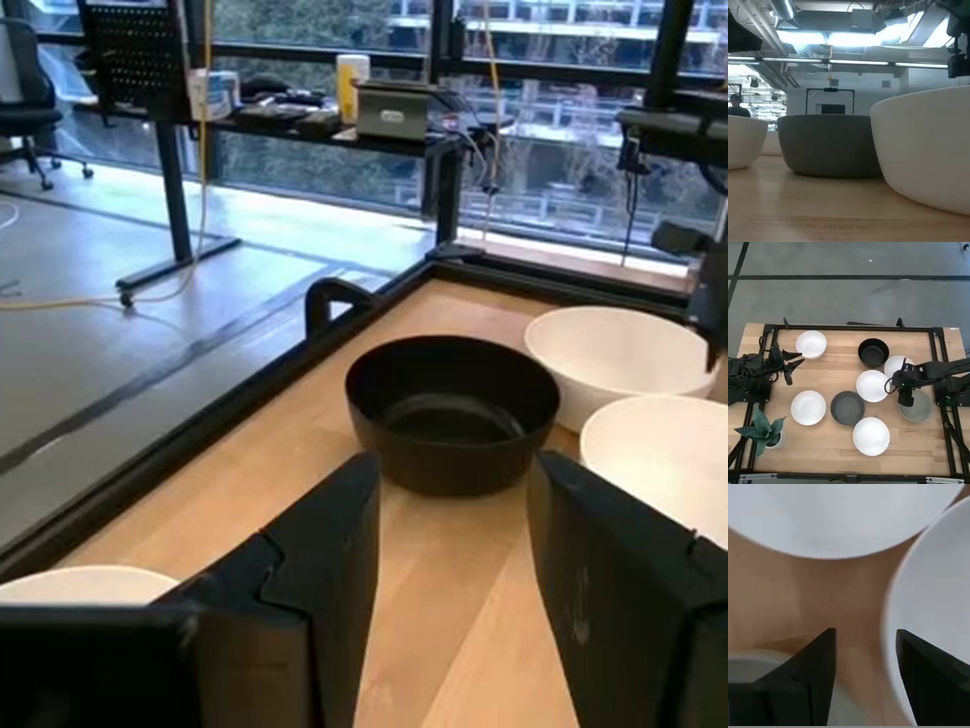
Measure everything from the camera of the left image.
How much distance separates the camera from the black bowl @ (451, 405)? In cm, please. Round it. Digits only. 55
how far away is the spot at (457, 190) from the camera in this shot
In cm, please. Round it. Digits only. 231
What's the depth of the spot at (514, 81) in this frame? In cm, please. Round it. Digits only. 301
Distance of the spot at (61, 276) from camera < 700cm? Yes
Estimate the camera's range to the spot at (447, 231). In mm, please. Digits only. 2405
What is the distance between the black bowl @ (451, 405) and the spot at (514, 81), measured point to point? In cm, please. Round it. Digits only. 287
